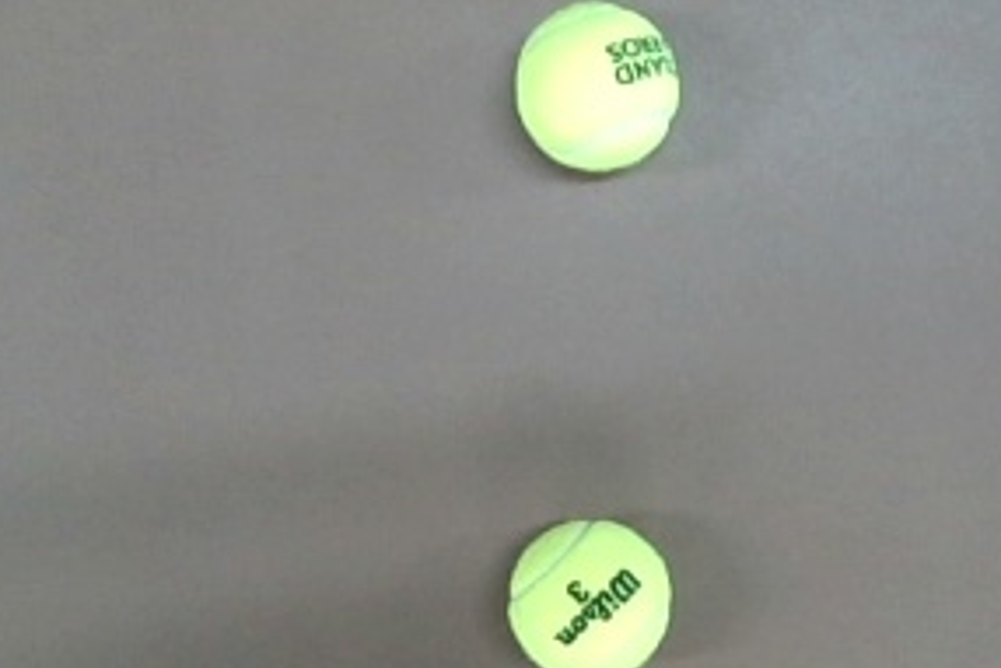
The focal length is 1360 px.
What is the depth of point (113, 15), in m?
0.587
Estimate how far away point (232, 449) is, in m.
0.602
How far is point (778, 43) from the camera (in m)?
0.590
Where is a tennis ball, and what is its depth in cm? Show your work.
Location: (600, 85)
Edge pixels: (538, 28), (654, 145)
Span in the image = √((654 − 538)² + (145 − 28)²) = 165 px
Actual span ≈ 6.6 cm
Distance = focal length × actual span ÷ span in the image = 1360 × 6.6 ÷ 165 = 54.4 cm
